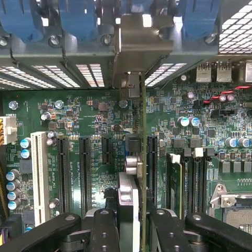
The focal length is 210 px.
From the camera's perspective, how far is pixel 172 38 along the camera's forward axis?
8.3 centimetres

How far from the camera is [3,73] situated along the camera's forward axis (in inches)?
4.29

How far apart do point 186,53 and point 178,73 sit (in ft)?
0.130

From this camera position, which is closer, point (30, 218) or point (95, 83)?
point (95, 83)

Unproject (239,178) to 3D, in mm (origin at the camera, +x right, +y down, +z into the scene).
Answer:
(110, 51, 204)

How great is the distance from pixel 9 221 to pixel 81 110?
120 millimetres

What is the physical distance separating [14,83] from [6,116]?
41 mm

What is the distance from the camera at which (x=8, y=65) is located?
9.2cm

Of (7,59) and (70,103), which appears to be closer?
(7,59)

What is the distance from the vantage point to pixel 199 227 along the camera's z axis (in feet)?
0.320

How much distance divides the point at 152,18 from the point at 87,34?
0.025 m

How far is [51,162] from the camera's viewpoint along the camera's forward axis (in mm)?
190

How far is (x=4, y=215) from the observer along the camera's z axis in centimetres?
18.5

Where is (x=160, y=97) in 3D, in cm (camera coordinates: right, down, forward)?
(3.2, -2.7, 19.5)

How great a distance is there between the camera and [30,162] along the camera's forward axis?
18.4 cm

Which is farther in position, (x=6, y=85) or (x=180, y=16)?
(x=6, y=85)

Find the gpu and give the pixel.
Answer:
(142, 158)

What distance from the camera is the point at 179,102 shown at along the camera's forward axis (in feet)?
0.643
